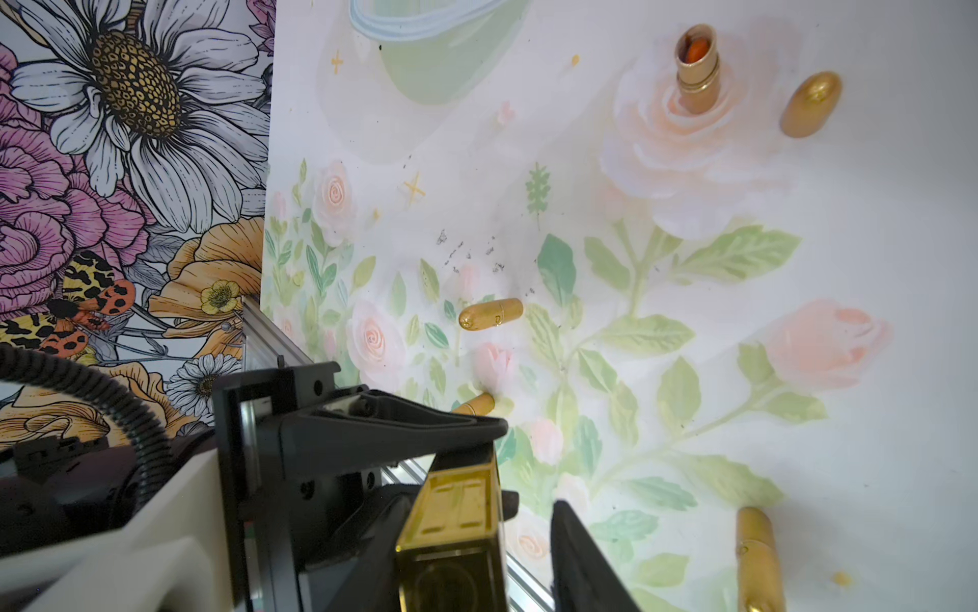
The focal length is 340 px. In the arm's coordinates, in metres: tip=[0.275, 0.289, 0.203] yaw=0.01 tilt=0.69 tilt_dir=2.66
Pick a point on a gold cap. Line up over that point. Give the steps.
Gold cap: at (450, 508)
Going straight down, the gripper lands at: (639, 359)
Error right in the picture ≈ -0.003 m
Error up in the picture ≈ 0.007 m, ignoring height (the point only appears below the landing spot because of the viewpoint)
Picture right, in the arm's axes = (cos(yaw), sin(yaw)) = (cos(0.01), sin(0.01)) = (1.000, 0.010)
Picture up, in the arm's axes = (-sin(yaw), cos(yaw)) = (-0.010, 1.000)
Move = error right * picture right + error up * picture up = -0.003 * (1.000, 0.010) + 0.007 * (-0.010, 1.000) = (-0.003, 0.007) m
Goal = tip + move = (0.275, 0.289) + (-0.003, 0.007) = (0.272, 0.296) m
Distance to move = sqrt((-0.003)^2 + 0.007^2) = 0.008 m
Lined up before moving (within 0.02 m)? 0.008 < 0.02, so yes
